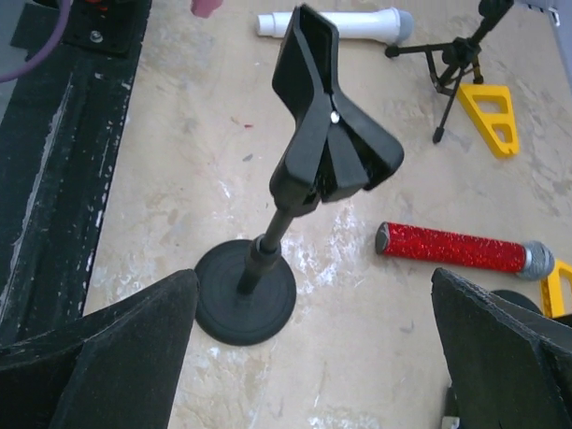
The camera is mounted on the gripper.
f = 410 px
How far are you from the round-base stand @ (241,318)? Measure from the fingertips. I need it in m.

0.269 m.

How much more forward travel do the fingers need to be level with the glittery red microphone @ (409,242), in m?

0.225 m.

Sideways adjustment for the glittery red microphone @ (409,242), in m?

0.108 m to the right.

